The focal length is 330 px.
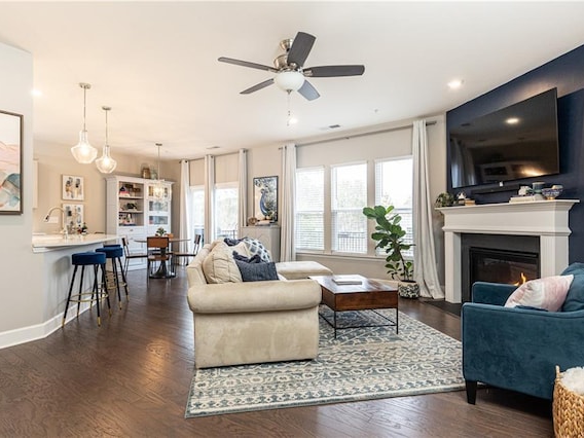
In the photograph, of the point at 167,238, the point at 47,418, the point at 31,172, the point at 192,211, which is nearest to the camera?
the point at 47,418

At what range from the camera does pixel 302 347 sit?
2.70m

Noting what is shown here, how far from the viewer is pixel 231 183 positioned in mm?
7787

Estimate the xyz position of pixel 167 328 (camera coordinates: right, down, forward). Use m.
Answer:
(-1.37, 1.20, 3.56)

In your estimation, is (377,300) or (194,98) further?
(194,98)

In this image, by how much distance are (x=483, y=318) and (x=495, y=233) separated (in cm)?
244

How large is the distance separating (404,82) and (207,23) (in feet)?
7.94

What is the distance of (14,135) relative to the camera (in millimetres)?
3045

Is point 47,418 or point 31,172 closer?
point 47,418

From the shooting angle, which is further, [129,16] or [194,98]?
[194,98]

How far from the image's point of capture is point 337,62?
3437 millimetres

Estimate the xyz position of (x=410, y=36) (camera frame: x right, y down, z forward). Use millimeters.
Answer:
(1047, -1619, 2986)

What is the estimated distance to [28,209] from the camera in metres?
3.16

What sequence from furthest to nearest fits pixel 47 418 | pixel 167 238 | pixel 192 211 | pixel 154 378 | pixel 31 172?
pixel 192 211 → pixel 167 238 → pixel 31 172 → pixel 154 378 → pixel 47 418

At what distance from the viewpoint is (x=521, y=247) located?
3.98 metres

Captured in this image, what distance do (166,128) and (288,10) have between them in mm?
3871

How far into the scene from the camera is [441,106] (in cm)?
488

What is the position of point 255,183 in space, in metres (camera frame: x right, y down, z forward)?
(-0.82, -0.79, 7.31)

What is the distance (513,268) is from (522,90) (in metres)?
2.10

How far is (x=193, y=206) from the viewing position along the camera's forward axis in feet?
28.3

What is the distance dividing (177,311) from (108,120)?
10.9 feet

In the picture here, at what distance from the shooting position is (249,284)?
2.62 meters

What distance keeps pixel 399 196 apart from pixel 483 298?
3.07m
